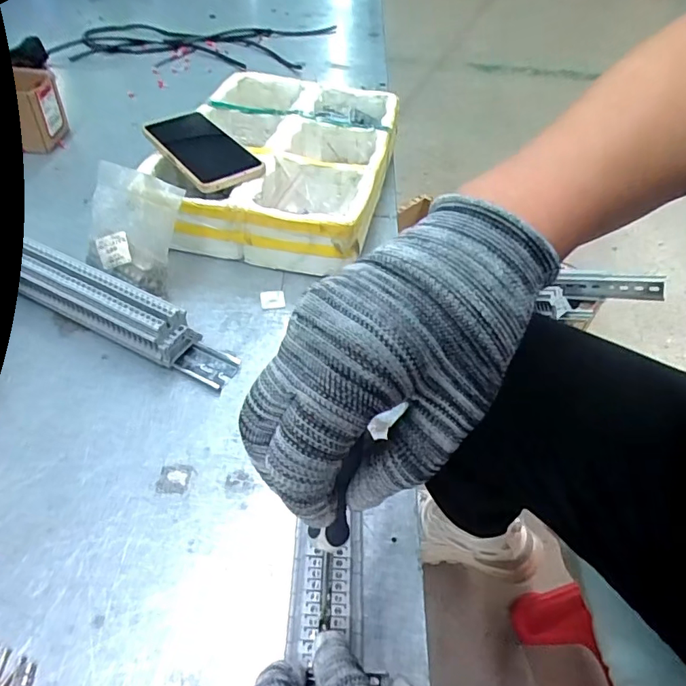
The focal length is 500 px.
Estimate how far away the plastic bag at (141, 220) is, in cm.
50.2
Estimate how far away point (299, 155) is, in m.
0.609
